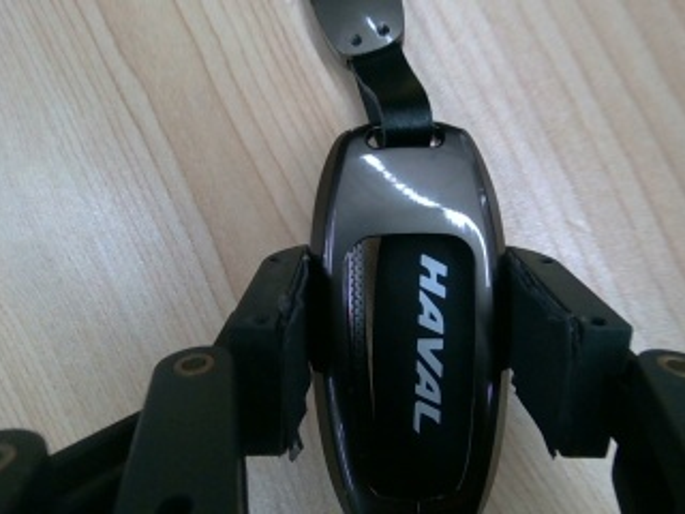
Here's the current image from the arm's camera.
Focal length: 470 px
What's the camera depth reading for the spot at pixel (356,470) in cm? Reply in plain English. -> 8.4 centimeters.
farther from camera: the spot at pixel (516,63) or the spot at pixel (388,367)? Reply in plain English. -> I'd go with the spot at pixel (516,63).
how far between the spot at pixel (266,178) and the spot at pixel (388,367)
I need it in cm. Reply in plain English. -> The distance is about 6.1 centimeters.
Judging by depth only, is the spot at pixel (405,69) nearer to the viewer than the spot at pixel (165,255)? -> Yes.
Estimate how far from the lens the spot at pixel (266,178) is. I need it in cm. Reply in plain English. -> About 12.0 centimeters.
Camera distance of the spot at pixel (105,352) in cm? Reply in plain English. -> Close to 12.4 centimeters.
Roughly how far is the spot at pixel (356,470) from the spot at pixel (405,69) in the actual scene in cm? Reply in plain English. -> About 7.4 centimeters apart.
